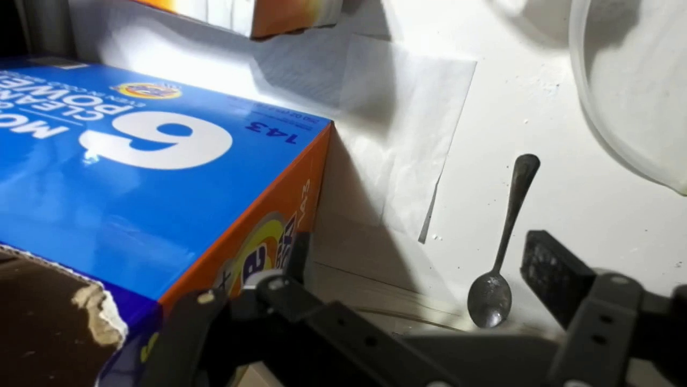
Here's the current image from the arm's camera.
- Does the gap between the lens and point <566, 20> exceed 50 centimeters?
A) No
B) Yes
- A
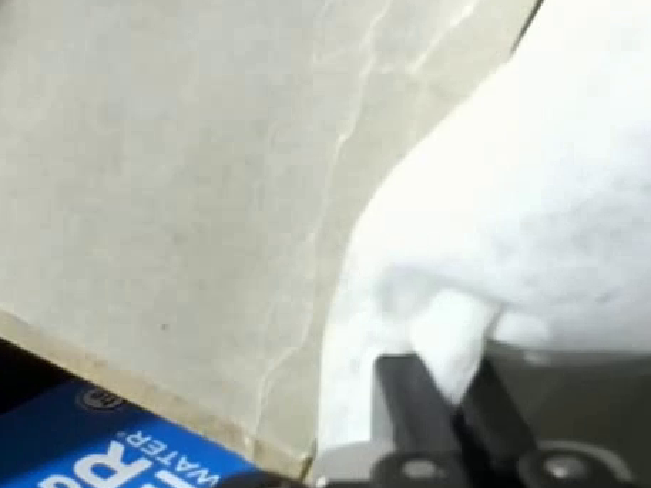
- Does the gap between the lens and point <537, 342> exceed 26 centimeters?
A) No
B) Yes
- A
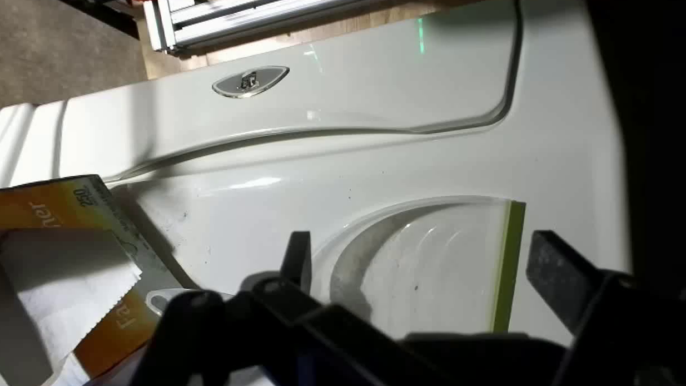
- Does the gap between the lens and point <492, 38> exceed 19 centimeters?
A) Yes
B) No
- A
